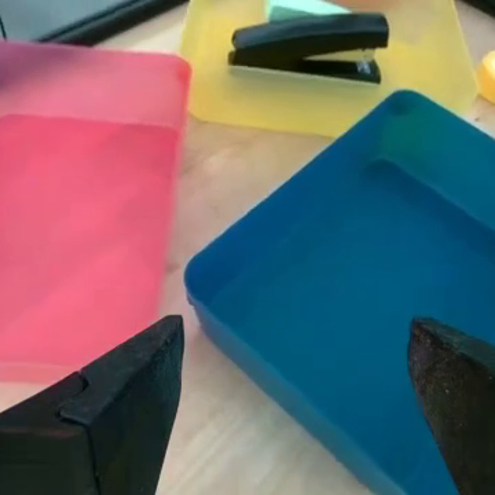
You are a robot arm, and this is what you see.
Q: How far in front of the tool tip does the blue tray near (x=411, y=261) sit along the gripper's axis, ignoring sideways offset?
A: roughly 233 millimetres
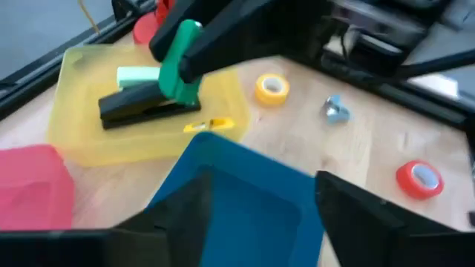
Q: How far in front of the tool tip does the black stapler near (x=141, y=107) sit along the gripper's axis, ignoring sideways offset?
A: roughly 255 millimetres
